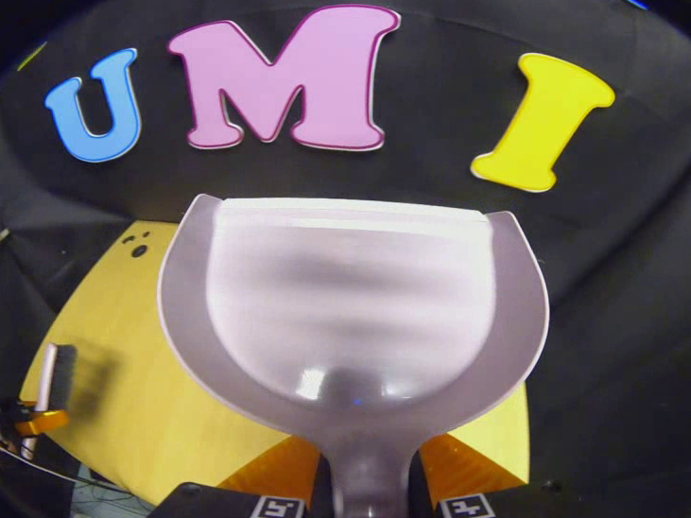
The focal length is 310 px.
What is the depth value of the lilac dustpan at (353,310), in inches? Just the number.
6
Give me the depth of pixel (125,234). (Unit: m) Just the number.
0.67
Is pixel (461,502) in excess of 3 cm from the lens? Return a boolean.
True
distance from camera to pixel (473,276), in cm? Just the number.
16
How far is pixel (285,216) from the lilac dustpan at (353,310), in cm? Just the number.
7
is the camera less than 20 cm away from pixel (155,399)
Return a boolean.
False
